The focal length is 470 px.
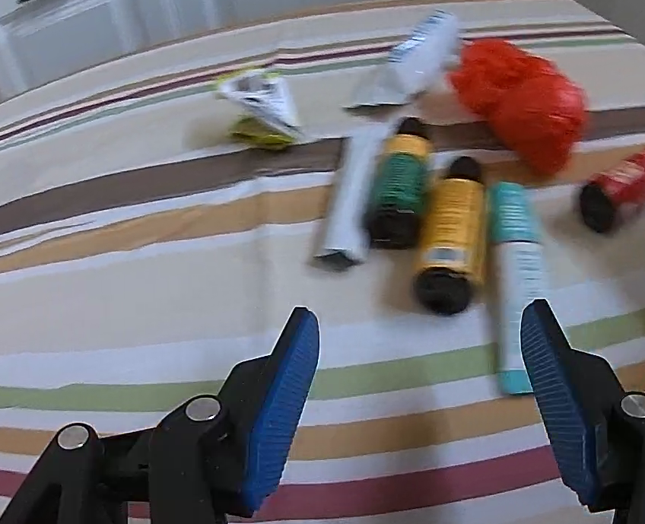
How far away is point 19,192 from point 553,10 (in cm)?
47.2

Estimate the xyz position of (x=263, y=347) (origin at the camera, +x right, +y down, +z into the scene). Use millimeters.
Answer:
(-22, 32, 169)

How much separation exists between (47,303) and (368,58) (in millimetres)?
265

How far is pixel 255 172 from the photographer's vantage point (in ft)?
0.79

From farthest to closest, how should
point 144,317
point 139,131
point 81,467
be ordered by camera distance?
point 139,131 > point 144,317 > point 81,467

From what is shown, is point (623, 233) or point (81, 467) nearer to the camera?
point (81, 467)

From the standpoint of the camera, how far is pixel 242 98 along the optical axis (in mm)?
239

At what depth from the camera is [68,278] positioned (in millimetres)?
213

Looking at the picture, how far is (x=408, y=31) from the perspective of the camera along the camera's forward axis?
1.121 ft

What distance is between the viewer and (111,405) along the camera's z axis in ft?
0.53

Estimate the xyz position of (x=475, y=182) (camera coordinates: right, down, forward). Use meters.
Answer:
(0.062, -0.032, 0.179)

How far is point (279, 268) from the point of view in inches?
7.61

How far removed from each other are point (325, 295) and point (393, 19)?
295 mm

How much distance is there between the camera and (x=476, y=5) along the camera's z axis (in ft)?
1.21

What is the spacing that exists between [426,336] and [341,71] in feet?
0.71

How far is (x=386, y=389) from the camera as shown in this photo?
149 mm

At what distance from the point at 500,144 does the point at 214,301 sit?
0.521ft

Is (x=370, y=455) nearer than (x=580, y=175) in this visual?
Yes

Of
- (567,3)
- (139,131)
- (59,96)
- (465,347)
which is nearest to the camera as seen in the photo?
(465,347)

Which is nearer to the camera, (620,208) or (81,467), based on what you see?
(81,467)

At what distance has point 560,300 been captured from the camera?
6.13 inches

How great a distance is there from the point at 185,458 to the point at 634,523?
69 millimetres

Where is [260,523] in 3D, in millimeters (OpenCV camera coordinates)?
(-23, 80, 127)
